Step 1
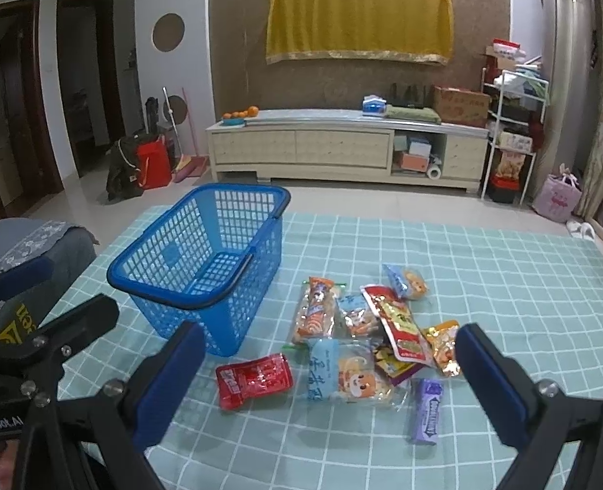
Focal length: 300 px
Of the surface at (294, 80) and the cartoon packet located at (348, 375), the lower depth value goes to the cartoon packet located at (348, 375).
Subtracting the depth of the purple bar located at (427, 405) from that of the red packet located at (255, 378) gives 2.5 inches.
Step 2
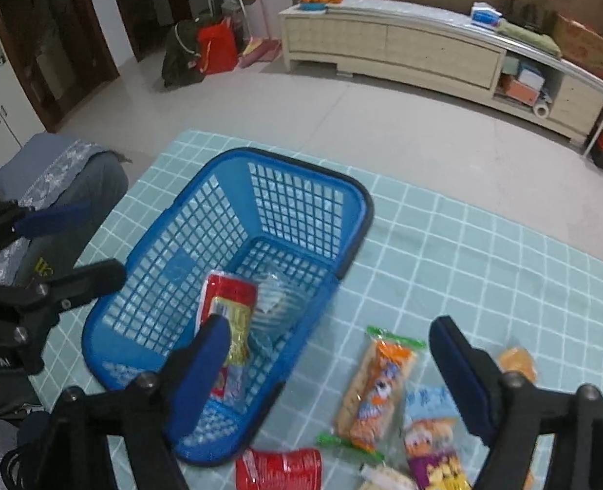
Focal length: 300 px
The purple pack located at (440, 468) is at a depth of 8.0 inches.
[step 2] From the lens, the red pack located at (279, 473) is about 9.2 inches away.
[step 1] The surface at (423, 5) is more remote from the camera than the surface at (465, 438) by 39.5 inches.
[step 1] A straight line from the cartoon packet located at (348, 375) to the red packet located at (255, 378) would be 4.6 inches long.
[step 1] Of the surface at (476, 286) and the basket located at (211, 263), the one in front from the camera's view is the surface at (476, 286).
